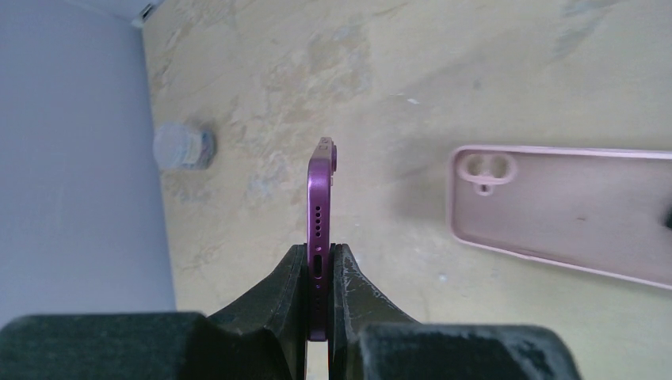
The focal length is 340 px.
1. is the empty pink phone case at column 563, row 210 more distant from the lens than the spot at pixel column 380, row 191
No.
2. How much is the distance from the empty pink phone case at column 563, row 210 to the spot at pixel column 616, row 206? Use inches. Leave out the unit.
1
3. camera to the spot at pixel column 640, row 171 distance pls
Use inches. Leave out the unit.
8
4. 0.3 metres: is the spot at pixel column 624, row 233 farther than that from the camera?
No.
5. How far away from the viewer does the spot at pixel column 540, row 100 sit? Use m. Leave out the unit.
0.24
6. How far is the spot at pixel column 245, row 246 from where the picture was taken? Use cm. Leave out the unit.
41
